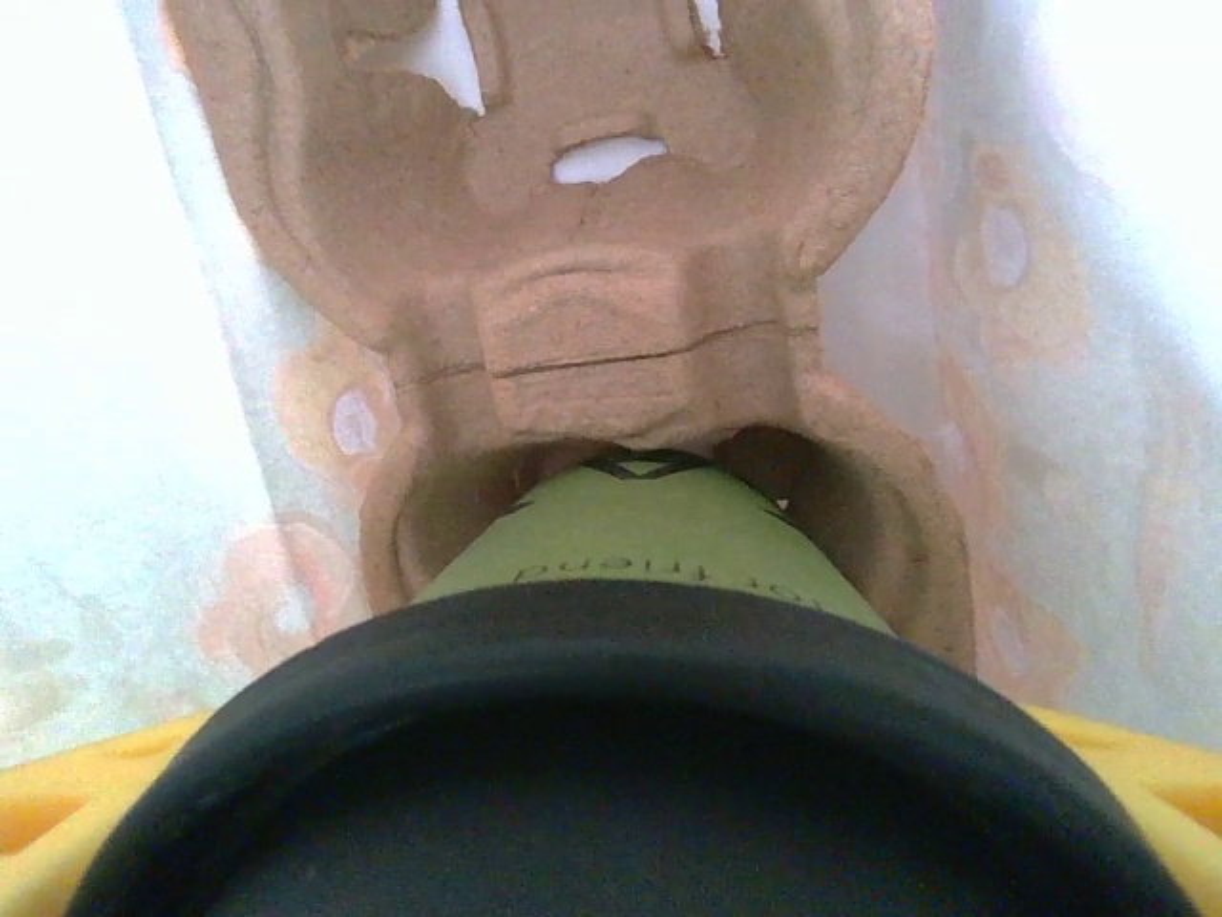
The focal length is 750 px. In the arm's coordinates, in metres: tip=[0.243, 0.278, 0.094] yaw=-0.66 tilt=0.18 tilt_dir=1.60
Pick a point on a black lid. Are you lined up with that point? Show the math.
Black lid: at (558, 746)
Spot straight below the gripper: (653, 503)
Gap right in the image ≈ -0.001 m
Gap up in the image ≈ 0.023 m (measured in the arm's xy plane; from this camera angle, the point appears below the landing spot)
Image right, in the arm's axes = (cos(yaw), sin(yaw)) = (cos(-0.66), sin(-0.66)) = (0.790, -0.613)
Image up, in the arm's axes = (-sin(yaw), cos(yaw)) = (0.613, 0.790)
Move = gap right × image right + gap up × image up = -0.001 × (0.790, -0.613) + 0.023 × (0.613, 0.790) = (0.013, 0.019) m
New position = tip + move = (0.243, 0.278) + (0.013, 0.019) = (0.256, 0.297) m
Length of the move = √(0.013² + 0.019²) = 0.023 m
Lined up (within 0.02 m)? 0.023 ≥ 0.02, so no
